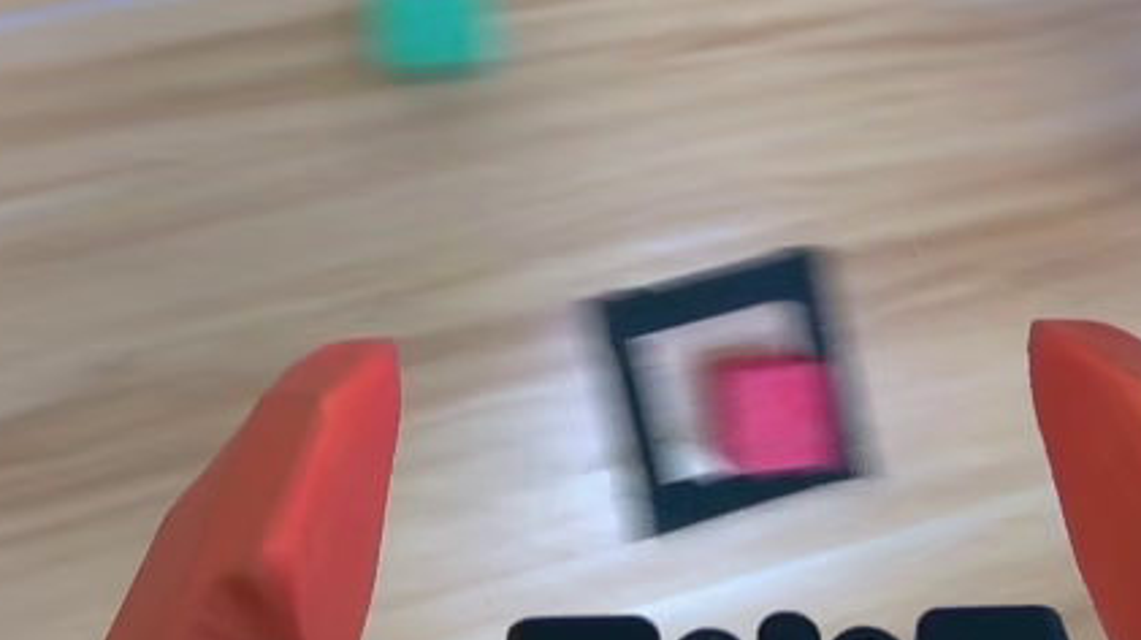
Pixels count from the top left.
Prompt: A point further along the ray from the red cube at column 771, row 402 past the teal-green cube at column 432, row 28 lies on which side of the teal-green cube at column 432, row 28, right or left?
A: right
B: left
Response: B

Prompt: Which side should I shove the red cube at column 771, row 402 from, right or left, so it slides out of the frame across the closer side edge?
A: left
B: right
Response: A

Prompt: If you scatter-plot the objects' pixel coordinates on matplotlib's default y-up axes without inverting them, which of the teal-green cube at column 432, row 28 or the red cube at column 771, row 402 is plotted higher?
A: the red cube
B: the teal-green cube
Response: A

